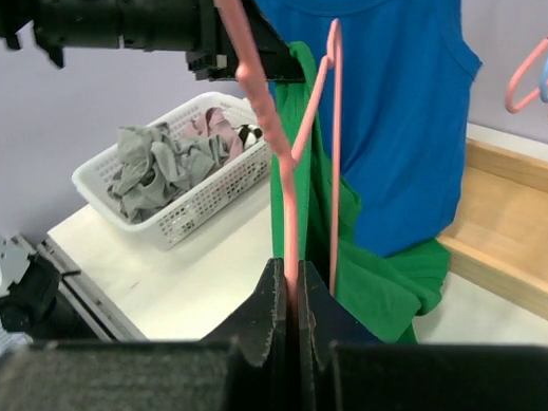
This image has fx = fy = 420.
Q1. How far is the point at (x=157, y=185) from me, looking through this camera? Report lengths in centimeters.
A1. 70.7 cm

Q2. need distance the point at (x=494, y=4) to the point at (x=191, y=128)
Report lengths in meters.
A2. 0.566 m

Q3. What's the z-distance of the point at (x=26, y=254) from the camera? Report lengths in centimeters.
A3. 56.9 cm

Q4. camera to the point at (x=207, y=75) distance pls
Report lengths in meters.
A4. 0.345 m

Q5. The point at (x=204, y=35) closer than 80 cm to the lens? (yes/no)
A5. yes

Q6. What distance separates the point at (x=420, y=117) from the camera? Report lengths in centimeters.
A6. 54.7 cm

